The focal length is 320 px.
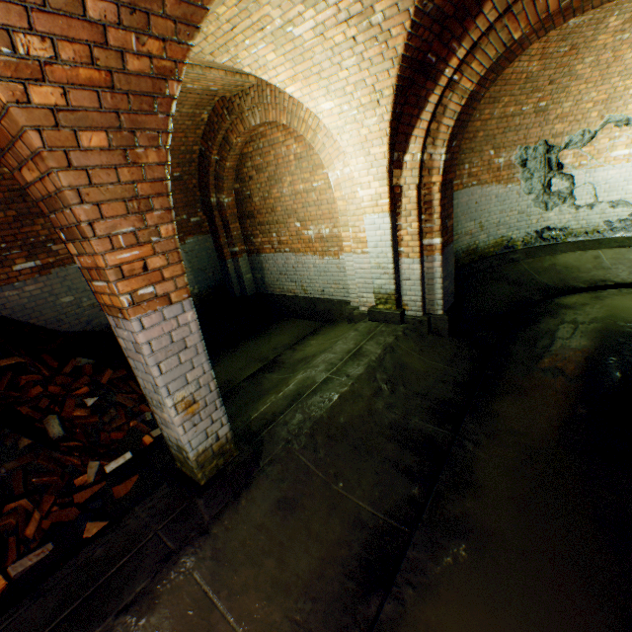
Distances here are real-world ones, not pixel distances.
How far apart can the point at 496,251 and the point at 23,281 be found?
9.66m

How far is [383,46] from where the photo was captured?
3.52m

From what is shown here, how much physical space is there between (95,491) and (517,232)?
9.28 meters

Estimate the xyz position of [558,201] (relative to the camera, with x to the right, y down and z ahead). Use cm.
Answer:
(561, -264, 731)

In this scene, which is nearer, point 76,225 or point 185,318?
point 76,225

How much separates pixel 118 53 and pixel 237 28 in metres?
2.79

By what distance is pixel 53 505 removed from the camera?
3.48m

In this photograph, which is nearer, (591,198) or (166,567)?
(166,567)

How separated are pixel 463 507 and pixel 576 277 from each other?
6.45 metres

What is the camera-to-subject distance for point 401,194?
15.8 feet

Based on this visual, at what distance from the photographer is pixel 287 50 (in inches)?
152

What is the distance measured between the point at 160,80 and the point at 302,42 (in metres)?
2.70

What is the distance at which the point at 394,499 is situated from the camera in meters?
2.92

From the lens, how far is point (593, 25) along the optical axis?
5180 mm

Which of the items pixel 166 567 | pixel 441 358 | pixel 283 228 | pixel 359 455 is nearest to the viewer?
pixel 166 567

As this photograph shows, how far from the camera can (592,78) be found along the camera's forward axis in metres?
6.03

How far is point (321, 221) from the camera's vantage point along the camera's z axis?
252 inches

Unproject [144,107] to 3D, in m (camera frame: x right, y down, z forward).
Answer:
(-1.01, -1.23, 1.87)

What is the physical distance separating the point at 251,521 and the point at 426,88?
5.27m

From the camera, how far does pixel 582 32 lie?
5266mm

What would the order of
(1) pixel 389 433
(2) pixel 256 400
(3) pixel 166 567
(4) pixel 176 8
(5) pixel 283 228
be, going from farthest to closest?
1. (5) pixel 283 228
2. (2) pixel 256 400
3. (1) pixel 389 433
4. (3) pixel 166 567
5. (4) pixel 176 8

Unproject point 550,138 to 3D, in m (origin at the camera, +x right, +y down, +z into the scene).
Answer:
(5.04, -3.81, 6.79)
